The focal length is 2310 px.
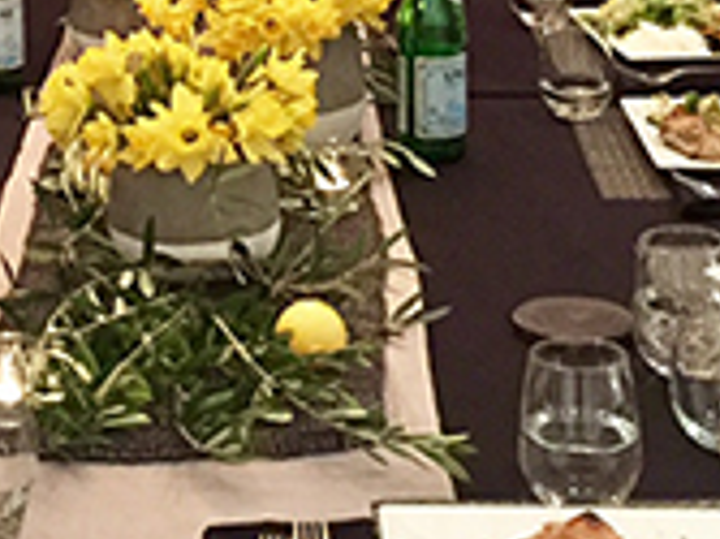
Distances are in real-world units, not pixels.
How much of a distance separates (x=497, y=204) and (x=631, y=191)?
5.6 inches

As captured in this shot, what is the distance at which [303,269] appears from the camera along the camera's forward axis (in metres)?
1.86

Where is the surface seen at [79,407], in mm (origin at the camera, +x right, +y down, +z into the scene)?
(-198, 98, 1629)

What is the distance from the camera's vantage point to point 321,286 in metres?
1.85

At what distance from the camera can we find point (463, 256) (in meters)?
2.07

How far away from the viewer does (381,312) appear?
1.89 meters

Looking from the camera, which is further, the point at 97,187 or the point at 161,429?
the point at 97,187

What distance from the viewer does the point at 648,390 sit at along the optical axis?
1742 millimetres

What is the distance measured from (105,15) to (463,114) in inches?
18.3

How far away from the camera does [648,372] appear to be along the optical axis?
1.77 metres

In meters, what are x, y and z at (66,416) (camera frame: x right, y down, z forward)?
(-0.21, 0.10, 1.62)

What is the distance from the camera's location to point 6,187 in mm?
2296

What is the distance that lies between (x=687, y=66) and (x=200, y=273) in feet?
3.81

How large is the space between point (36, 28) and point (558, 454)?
1844 mm

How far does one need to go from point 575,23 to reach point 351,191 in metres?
0.75

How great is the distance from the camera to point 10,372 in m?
1.51

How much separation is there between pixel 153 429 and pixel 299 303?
0.19 metres

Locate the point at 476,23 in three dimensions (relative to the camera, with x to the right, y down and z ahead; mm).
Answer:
(157, -333, 3143)

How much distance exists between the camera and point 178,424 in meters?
1.64
